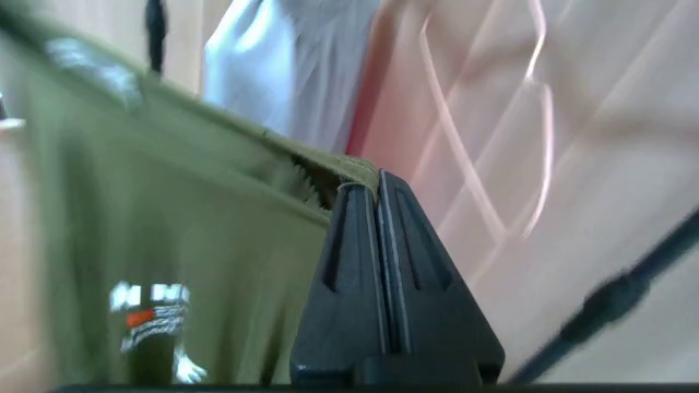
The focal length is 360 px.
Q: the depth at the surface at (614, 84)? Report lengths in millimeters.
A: 422
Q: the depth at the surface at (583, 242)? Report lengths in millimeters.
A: 523
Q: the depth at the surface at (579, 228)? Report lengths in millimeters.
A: 517
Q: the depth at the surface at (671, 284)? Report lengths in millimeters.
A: 502
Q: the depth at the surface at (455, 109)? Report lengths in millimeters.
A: 521
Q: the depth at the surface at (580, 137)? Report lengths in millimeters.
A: 465
